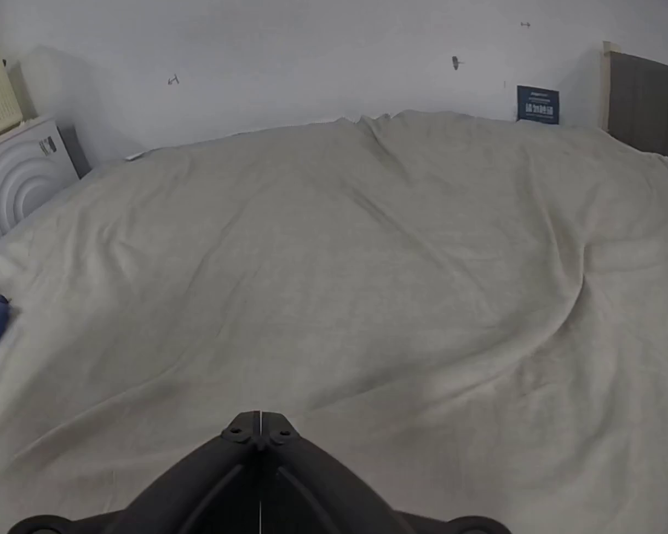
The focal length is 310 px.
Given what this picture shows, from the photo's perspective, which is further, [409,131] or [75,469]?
[409,131]

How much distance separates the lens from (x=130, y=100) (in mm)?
962

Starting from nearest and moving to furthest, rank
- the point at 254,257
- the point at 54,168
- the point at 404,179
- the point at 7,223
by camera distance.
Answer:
the point at 254,257 < the point at 404,179 < the point at 7,223 < the point at 54,168

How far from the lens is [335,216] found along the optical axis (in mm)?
400

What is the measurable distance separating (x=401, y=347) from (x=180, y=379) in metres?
0.179

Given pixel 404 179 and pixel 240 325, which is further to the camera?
pixel 404 179

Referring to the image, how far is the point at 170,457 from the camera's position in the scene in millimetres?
167

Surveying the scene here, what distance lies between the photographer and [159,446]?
172 mm

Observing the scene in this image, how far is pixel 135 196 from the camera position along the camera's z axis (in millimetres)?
575

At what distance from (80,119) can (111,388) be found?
4.844 feet

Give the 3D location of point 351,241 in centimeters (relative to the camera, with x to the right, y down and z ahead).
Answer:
(2.0, -2.9, 35.3)

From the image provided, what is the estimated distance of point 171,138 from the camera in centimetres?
106.2

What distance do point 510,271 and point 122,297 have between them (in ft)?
1.400

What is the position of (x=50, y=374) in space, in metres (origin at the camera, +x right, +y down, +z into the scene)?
(-0.281, 0.112, 0.211)

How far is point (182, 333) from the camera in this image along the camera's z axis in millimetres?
258

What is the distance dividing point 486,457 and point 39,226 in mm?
988

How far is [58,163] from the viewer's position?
0.922 m

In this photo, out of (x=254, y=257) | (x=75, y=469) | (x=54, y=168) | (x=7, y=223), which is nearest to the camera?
(x=75, y=469)

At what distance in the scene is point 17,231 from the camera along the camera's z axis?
580 mm

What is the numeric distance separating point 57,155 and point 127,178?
0.662 m

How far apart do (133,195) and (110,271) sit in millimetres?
324

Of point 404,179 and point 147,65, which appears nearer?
point 404,179

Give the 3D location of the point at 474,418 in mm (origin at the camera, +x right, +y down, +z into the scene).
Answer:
(103, 101, 190)
